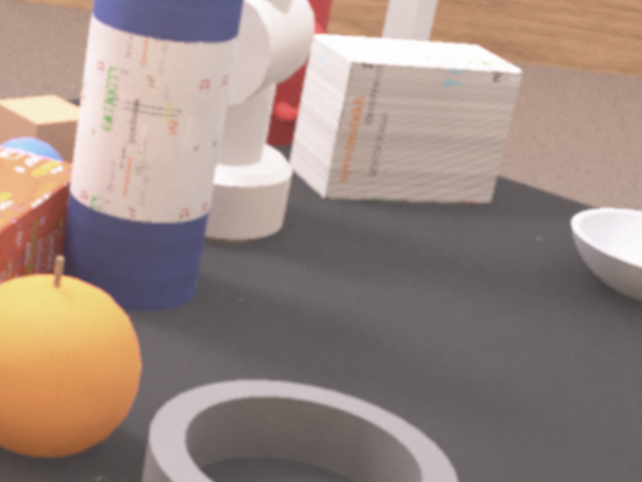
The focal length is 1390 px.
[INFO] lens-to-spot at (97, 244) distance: 0.569 m
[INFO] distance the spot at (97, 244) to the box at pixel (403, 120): 0.237 m
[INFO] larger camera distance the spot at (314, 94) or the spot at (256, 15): the spot at (314, 94)
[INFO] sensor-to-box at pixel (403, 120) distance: 0.753 m
